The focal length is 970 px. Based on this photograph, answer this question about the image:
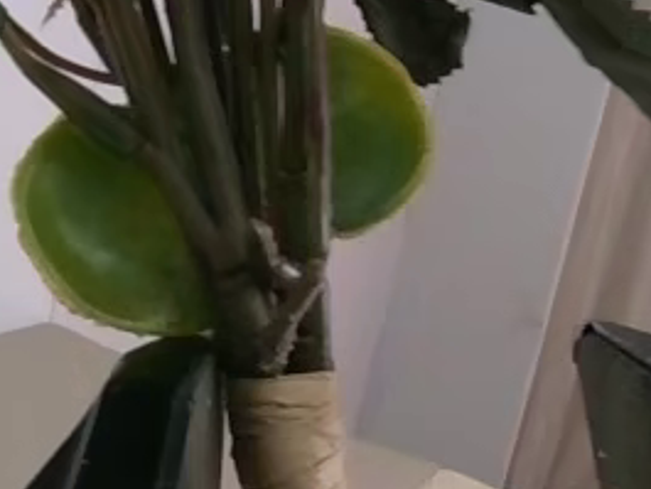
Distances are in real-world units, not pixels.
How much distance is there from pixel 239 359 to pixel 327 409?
0.01 metres

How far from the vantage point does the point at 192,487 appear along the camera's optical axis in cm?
8.1

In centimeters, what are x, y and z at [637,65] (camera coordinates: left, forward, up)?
(-3.7, 11.7, 2.1)

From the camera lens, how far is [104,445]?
0.08 metres

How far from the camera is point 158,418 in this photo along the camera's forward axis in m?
0.08

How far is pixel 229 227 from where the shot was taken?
0.10m

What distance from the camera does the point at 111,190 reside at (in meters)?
0.10

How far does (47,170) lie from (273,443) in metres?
0.04

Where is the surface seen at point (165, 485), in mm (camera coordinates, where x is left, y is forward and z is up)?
(12, 72, -18)

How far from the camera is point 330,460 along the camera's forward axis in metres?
0.11

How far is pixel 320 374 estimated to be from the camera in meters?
0.11

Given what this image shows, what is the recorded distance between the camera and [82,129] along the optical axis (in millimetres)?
105

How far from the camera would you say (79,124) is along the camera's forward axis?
0.344 ft

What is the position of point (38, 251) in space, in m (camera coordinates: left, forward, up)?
(0.031, 0.105, -0.001)
